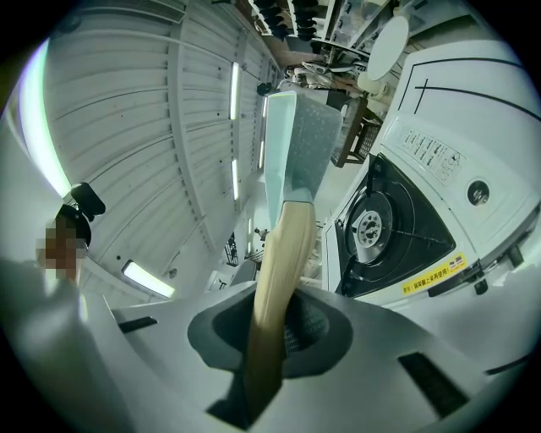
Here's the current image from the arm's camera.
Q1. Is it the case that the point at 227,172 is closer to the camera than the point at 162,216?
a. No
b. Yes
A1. a

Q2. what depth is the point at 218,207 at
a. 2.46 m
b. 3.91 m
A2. b

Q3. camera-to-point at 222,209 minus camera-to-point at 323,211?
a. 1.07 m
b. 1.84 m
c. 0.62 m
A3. a

